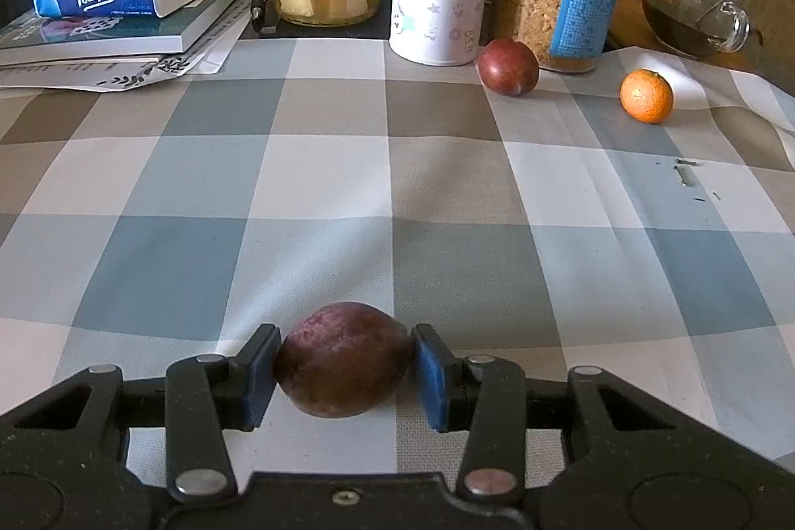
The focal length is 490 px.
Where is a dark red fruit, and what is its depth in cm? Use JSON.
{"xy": [507, 68], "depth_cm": 27.3}
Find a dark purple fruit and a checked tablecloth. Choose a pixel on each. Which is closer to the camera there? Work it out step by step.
Dark purple fruit: pixel (342, 360), depth ≈ 12.6 cm
Checked tablecloth: pixel (277, 162), depth ≈ 24.2 cm
Compare the depths: 12.6 < 24.2
Answer: dark purple fruit
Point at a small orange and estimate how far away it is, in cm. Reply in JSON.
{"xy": [647, 96], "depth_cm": 26.6}
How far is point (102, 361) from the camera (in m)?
0.16
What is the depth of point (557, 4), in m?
0.28
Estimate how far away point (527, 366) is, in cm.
16.3
